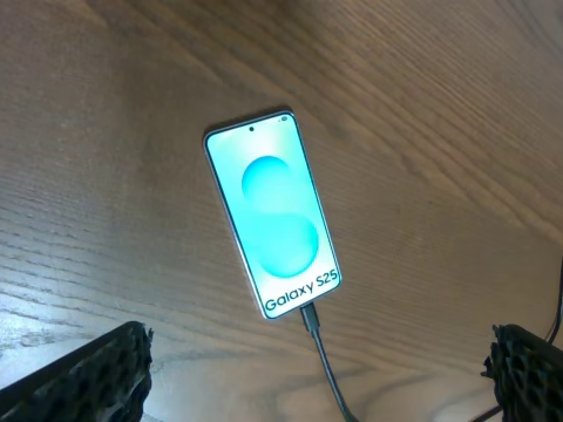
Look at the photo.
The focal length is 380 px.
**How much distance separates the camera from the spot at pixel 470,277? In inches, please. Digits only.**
15.1

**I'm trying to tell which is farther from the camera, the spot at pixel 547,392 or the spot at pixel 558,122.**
spot at pixel 558,122

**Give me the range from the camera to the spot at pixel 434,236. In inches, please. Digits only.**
14.0

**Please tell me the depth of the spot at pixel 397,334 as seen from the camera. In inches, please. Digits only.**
13.8

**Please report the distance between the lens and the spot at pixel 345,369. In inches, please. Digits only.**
13.0

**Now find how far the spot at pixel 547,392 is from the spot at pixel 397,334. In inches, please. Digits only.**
11.8

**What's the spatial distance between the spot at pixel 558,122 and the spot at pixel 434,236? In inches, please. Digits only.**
9.1

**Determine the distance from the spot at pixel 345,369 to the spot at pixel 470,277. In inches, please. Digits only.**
6.6

